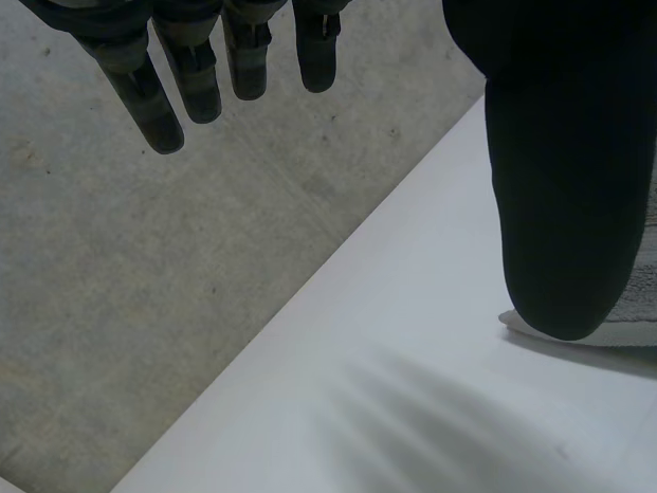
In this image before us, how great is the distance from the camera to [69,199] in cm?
57.3

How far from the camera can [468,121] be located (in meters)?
0.767

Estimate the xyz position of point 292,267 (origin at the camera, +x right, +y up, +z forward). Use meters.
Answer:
(-0.060, -0.035, 0.694)

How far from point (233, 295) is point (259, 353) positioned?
0.104 meters

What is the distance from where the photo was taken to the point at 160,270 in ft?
2.025

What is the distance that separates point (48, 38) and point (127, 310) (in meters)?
0.387

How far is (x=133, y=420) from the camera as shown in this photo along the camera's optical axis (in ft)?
1.996

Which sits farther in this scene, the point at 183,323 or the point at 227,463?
the point at 183,323

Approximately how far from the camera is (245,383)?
22.98 inches

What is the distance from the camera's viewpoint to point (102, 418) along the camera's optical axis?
593mm

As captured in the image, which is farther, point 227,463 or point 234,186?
point 234,186

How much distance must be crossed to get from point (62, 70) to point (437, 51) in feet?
2.061

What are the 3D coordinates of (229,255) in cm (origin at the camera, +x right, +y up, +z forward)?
(-15.6, -1.4, 65.4)

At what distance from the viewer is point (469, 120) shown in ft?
2.520

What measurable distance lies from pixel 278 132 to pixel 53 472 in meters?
0.594

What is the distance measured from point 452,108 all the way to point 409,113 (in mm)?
99

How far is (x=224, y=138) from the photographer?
0.649 metres

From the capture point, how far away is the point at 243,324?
0.665 meters

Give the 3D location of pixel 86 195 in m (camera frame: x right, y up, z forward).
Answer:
(-0.339, 0.072, 0.580)

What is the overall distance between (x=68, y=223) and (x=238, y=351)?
307mm

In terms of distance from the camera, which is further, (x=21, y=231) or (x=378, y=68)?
(x=378, y=68)
